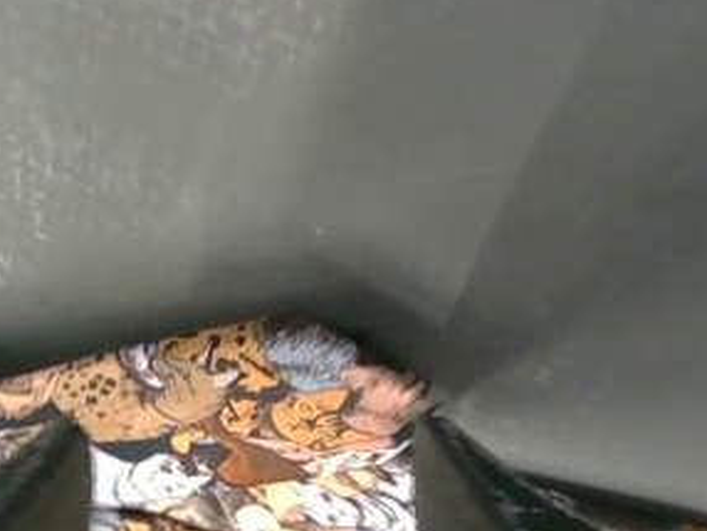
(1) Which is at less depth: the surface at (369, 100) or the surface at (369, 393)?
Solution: the surface at (369, 100)
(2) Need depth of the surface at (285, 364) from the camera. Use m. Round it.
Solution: approximately 0.15m
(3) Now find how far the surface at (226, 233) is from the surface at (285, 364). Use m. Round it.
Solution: approximately 0.02m
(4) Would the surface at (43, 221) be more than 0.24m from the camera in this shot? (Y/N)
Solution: N
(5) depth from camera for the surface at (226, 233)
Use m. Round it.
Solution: approximately 0.15m
